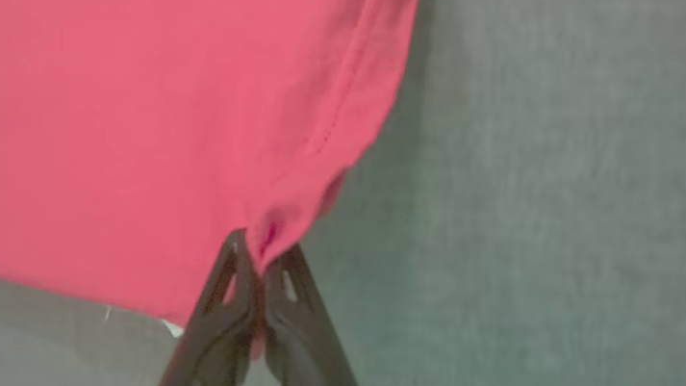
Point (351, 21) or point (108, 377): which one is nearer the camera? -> Point (351, 21).
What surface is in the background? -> A plain grey-green surface
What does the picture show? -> A dark two-fingered gripper pinches the edge of a pinkish-red piece of fabric over a grey-green surface.
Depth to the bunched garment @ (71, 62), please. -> 20.6 centimeters.
